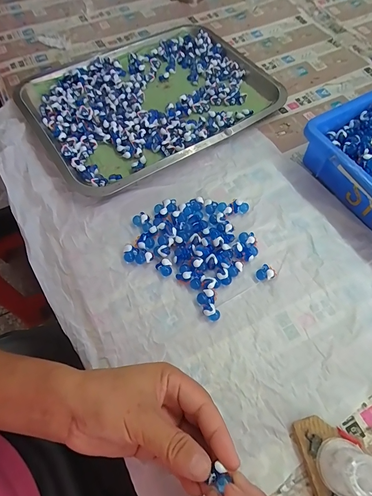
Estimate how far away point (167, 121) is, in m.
0.432
